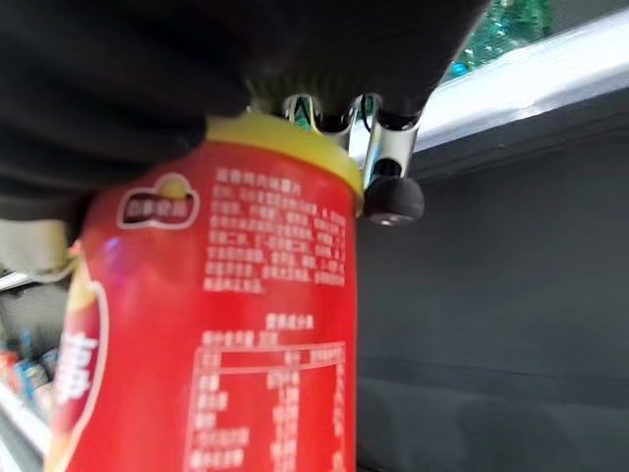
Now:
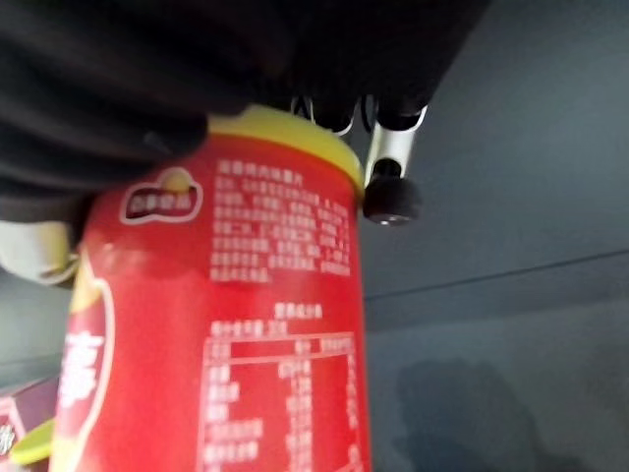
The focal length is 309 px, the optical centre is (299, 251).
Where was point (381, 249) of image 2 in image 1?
[399, 326]
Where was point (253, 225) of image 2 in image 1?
moved
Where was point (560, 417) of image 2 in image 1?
[499, 454]
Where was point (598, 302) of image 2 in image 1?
[528, 393]
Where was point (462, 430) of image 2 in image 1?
[439, 449]
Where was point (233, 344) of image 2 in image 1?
moved
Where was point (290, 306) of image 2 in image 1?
moved
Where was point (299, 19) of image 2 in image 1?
on the gripper
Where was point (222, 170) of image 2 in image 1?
moved
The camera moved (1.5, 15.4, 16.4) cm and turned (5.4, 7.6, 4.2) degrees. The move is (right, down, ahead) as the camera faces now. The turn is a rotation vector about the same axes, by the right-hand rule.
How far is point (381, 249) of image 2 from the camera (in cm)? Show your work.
In image 1: (399, 326)
Lens distortion: small
With the camera's turn undone = (399, 326) rotated by (-5.4, -7.6, -4.2) degrees = (364, 348)
Disparity in y = 348 - 249 = 99 px
Pixels from centre = 348 - 251 = 97 px
Depth = (focal length * move down - pixels from centre * move ahead) / disparity = (309 * 15.4 - 97 * 16.4) / 99 = (4758.6 - 1590.8) / 99 = 3167.8 / 99 = 32.0 cm
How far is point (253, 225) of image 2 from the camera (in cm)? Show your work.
In image 1: it moved, so can't triangulate
Depth by eye: about 6.3 cm
